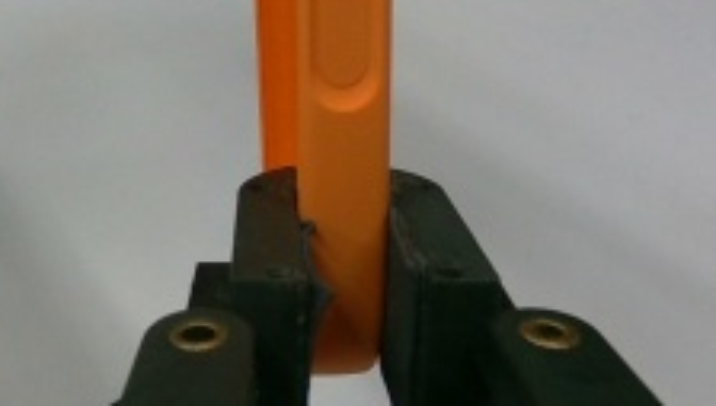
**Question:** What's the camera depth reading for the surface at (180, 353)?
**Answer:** 6.7 cm.

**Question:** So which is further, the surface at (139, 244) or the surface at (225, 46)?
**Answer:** The surface at (225, 46).

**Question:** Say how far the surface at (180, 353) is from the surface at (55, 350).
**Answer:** 18.5 cm.

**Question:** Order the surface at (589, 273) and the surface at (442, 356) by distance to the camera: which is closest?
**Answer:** The surface at (442, 356).

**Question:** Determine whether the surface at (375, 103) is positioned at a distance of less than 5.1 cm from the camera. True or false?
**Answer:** False.

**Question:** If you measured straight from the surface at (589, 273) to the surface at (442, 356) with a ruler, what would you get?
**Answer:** 18.0 cm.

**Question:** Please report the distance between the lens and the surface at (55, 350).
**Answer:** 22.7 cm.

